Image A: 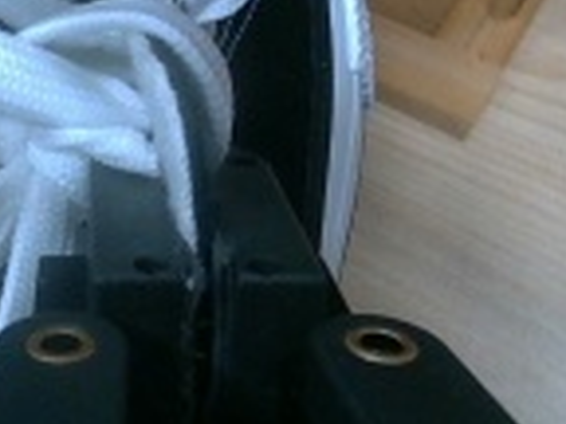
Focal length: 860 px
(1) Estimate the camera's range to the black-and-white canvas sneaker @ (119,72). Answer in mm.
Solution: 109 millimeters.
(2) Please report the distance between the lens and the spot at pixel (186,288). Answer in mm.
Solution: 80 millimeters.
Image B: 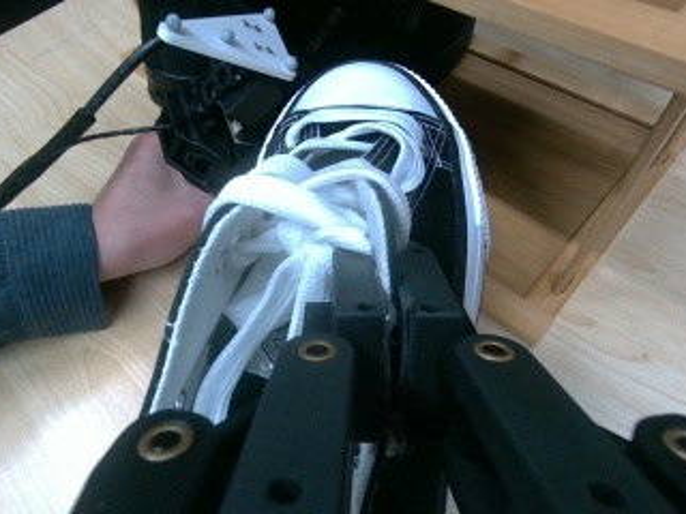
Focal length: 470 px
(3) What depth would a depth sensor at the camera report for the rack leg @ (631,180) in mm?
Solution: 204 millimeters.
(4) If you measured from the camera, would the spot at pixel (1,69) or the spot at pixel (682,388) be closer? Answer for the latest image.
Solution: The spot at pixel (682,388).
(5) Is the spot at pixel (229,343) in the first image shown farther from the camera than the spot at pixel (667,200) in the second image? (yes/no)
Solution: No.
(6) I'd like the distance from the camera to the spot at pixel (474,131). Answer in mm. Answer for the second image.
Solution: 370 millimeters.
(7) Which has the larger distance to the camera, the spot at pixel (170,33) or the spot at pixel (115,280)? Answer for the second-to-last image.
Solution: The spot at pixel (170,33).
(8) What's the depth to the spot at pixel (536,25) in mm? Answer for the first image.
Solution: 266 millimeters.
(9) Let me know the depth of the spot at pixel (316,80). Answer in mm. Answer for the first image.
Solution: 142 millimeters.
